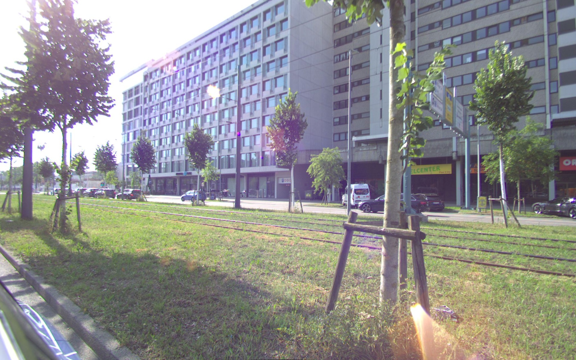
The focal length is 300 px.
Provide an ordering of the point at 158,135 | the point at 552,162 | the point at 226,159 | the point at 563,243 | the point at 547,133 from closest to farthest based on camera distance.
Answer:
the point at 563,243 → the point at 552,162 → the point at 547,133 → the point at 226,159 → the point at 158,135

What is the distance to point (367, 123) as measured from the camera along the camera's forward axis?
49176mm

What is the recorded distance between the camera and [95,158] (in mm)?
37127

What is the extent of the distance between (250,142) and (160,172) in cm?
3191

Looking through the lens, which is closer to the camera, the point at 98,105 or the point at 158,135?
the point at 98,105

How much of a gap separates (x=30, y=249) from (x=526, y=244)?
11.5m

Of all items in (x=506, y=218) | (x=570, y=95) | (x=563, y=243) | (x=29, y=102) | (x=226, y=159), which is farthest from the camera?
(x=226, y=159)

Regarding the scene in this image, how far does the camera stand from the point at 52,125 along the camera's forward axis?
8.73m

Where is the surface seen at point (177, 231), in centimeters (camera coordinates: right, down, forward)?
(-340, 163, 961)

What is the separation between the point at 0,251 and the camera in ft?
21.4

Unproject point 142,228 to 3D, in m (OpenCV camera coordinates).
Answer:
(-4.84, 1.65, 10.25)

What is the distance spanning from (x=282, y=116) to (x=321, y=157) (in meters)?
15.4

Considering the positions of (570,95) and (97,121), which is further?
(570,95)

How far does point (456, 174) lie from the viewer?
1391 inches

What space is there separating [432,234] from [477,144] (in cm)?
2390

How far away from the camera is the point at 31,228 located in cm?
1003

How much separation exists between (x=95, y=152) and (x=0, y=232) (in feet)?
106

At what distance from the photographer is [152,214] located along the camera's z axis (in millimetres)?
15828

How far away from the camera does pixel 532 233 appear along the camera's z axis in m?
9.58

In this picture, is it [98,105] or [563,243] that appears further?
[98,105]

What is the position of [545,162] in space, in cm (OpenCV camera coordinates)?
(1918, -119, 2191)

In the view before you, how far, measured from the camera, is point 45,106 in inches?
366

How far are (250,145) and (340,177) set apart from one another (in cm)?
2215
